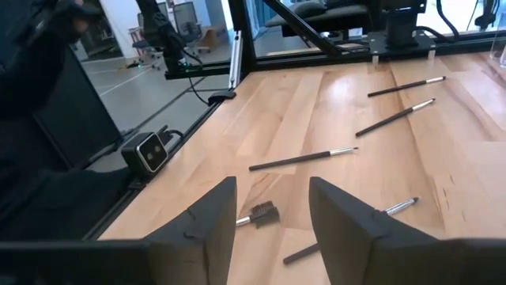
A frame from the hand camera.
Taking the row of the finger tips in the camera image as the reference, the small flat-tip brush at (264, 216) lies below it.
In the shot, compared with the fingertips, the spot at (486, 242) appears lower.
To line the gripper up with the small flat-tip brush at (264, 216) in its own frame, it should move 0.3cm right and 10.6cm down.
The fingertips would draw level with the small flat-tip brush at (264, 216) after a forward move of 12.5cm.
